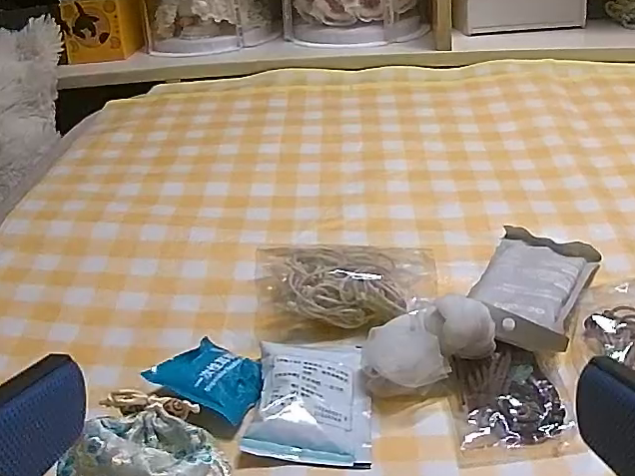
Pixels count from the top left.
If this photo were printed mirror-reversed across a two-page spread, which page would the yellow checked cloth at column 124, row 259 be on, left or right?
right

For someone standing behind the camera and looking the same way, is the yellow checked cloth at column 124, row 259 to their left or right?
left

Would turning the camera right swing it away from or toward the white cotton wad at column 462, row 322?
toward

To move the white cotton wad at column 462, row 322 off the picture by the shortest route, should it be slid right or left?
right

